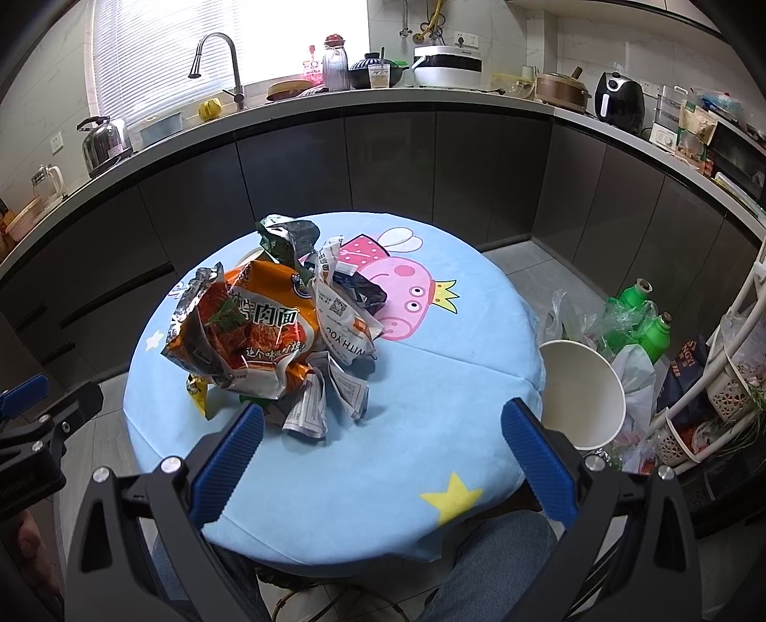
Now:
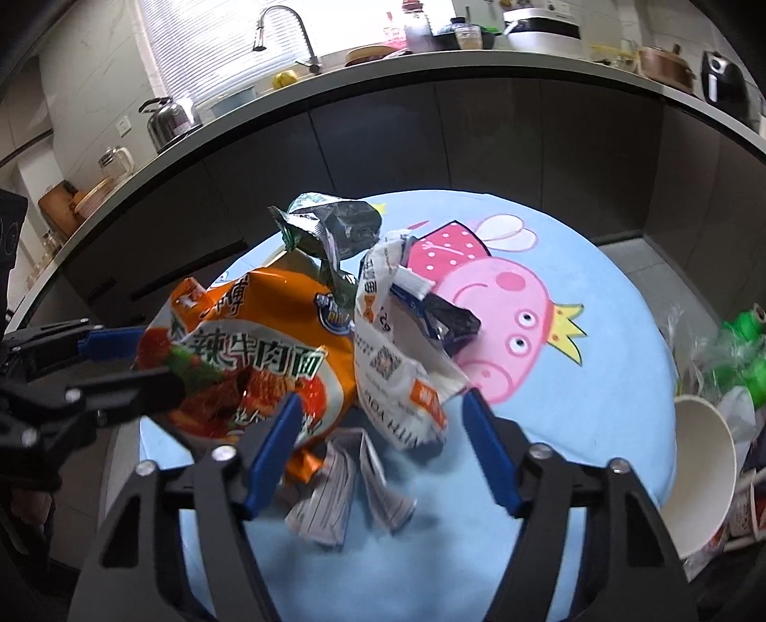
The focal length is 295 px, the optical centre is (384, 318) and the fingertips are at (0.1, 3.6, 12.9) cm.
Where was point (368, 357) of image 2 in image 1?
[328, 305]
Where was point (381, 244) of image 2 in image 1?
[327, 245]
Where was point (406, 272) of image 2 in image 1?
[340, 262]
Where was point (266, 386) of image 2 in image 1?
[262, 334]
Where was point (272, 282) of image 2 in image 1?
[265, 267]
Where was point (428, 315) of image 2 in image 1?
[355, 288]
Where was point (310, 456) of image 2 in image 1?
[301, 365]
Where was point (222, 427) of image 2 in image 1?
[238, 360]
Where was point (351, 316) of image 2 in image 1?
[313, 286]
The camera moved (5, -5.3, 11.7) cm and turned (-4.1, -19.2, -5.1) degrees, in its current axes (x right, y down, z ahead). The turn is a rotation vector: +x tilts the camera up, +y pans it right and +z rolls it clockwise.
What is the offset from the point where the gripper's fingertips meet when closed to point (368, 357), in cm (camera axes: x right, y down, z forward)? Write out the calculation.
Match in image 1: (328, 305)
Lens distortion: small
With the camera's turn undone = (328, 305) rotated by (4.1, 19.2, 5.1) degrees = (430, 283)
Parallax in y = 283 - 357 = -74 px
Pixels from centre = 283 - 318 = -35 px
Depth = (focal length * move down - pixels from centre * move ahead) / parallax = (295 * (-5.3) - (-35) * 11.7) / (-74) = (-1563.5 - (-409.5)) / (-74) = -1154 / (-74) = 15.6 cm
Right of the camera = (x - centre x) * depth / focal length = (368 - 384) * 15.6 / 295 = -0.8 cm
Down from the camera = (y - centre y) * depth / focal length = (357 - 318) * 15.6 / 295 = 2.1 cm
Offset = (right, down, depth) - fingertips = (-0.8, 2.1, 15.6) - (0.1, 3.6, 12.9) = (-0.9, -1.5, 2.7) cm
Between the fingers? no
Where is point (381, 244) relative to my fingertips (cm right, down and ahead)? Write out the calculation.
Match in image 1: (327, 245)
Lens distortion: small
With the camera's turn undone = (327, 245) rotated by (4.1, 19.2, 5.1) degrees = (434, 222)
Parallax in x = 434 - 381 = 53 px
Pixels from centre = 434 - 384 = 50 px
Depth = (focal length * move right - pixels from centre * move ahead) / parallax = (295 * 5 - 50 * 11.7) / 53 = (1475 - 585) / 53 = 890 / 53 = 16.8 cm
Right of the camera ~ -0.2 cm
Down from the camera ~ -4.4 cm
Offset = (right, down, depth) - fingertips = (-0.2, -4.4, 16.8) - (0.1, 3.6, 12.9) = (-0.3, -8.0, 3.9) cm
Between the fingers? no
